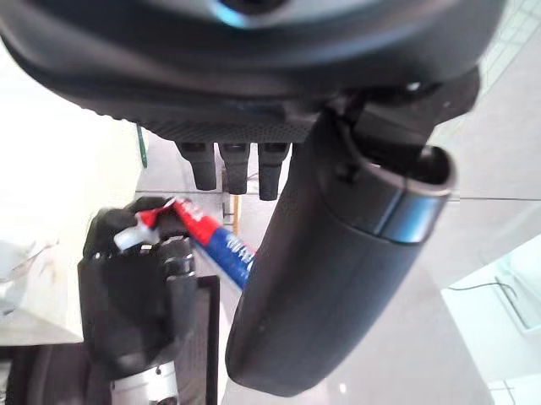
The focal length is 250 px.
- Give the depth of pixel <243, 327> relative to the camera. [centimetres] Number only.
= 9.9
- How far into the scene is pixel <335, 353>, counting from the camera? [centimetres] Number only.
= 8.6
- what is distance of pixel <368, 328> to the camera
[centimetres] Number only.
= 8.1
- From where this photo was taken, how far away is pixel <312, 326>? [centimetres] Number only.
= 7.9
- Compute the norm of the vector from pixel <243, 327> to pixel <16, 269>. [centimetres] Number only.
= 31.8
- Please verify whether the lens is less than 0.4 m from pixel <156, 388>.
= Yep.
